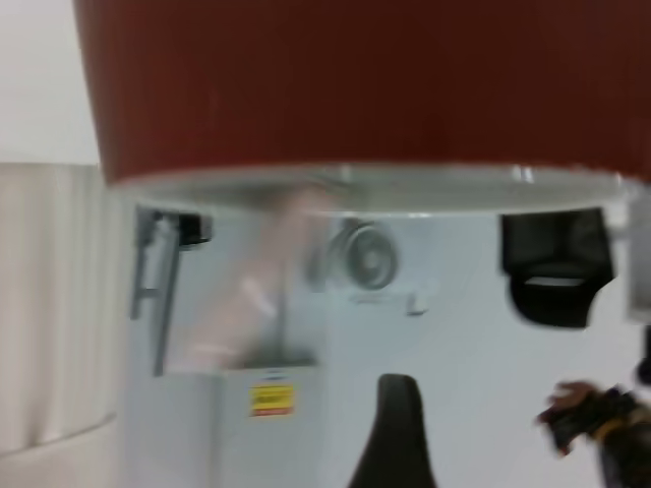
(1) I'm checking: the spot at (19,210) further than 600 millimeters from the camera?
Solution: Yes.
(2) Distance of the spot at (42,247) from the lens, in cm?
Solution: ~76.7 centimeters.
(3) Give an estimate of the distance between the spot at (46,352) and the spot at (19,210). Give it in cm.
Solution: ~18.8 centimeters.
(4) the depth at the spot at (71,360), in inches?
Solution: ~32.8 inches.
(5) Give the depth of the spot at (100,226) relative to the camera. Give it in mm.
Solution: ~841 millimeters.
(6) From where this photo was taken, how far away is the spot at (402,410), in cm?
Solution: ~10.7 centimeters.
